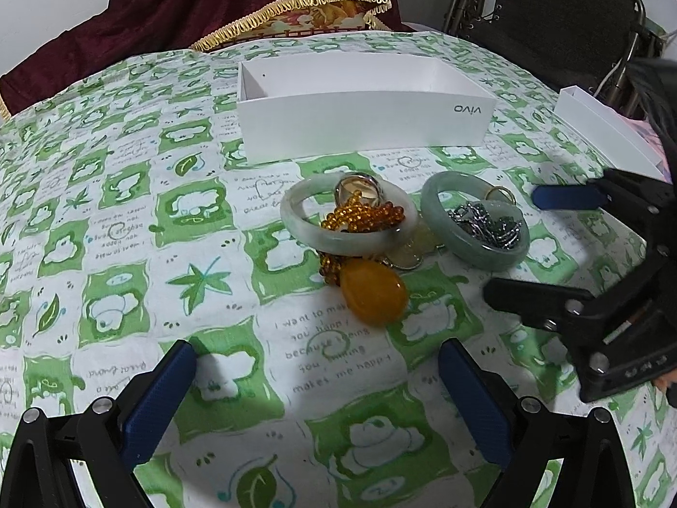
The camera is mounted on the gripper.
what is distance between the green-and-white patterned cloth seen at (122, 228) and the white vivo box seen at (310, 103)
It's about 0.133 m.
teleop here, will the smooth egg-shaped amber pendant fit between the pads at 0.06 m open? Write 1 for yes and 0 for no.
1
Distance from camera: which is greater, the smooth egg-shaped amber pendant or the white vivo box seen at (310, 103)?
The white vivo box.
